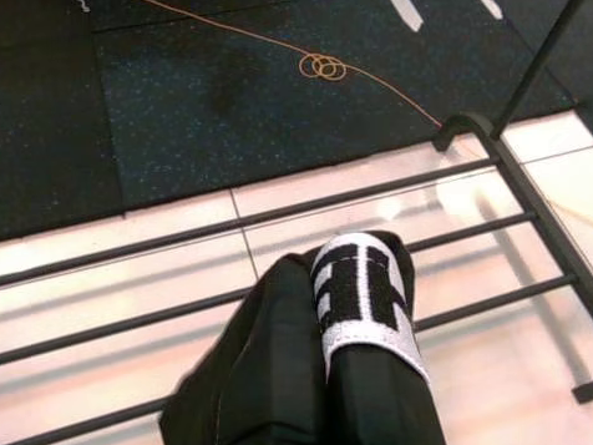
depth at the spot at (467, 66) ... 106.6 cm
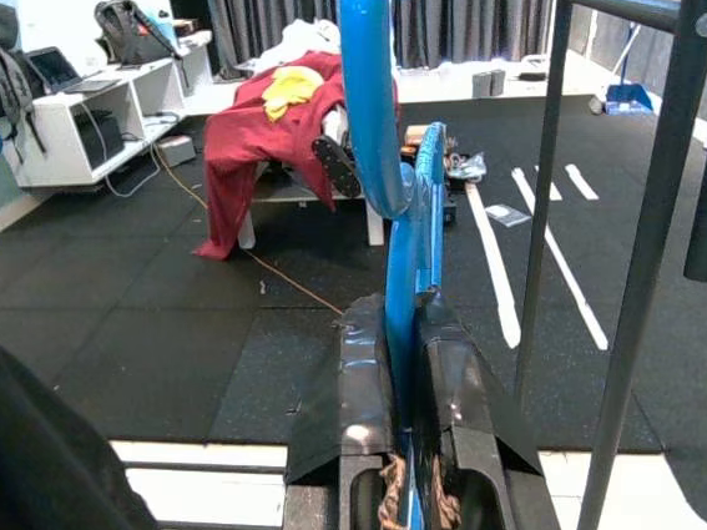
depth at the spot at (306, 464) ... 6.6 cm
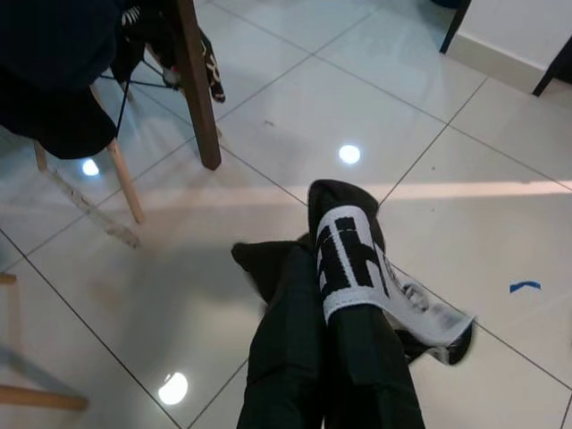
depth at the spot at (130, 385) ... 73.5 cm
